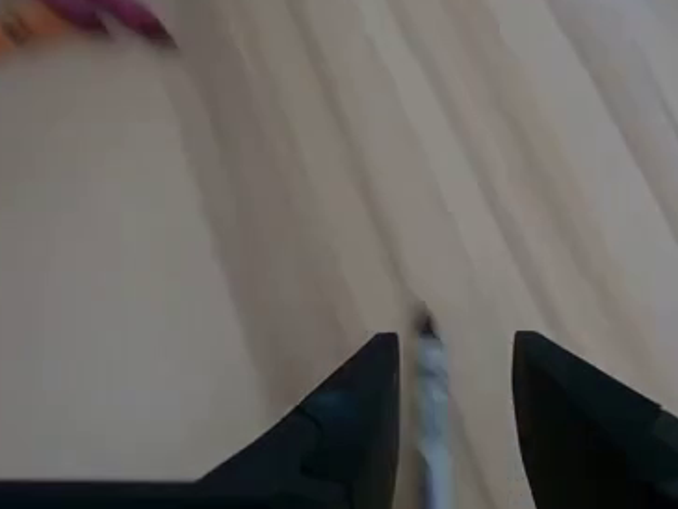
The picture puts the silvery grey crayon @ 431,402 at a depth of 17.7 cm.
Looking at the point at 658,125 and the point at 342,493, what sits nearer the lens is the point at 342,493.
In the real scene, the silvery grey crayon @ 431,402 and the point at 77,301 are separated by 10.8 cm, point to point.
The z-distance from the camera to the point at 467,318 is 18.5 cm.
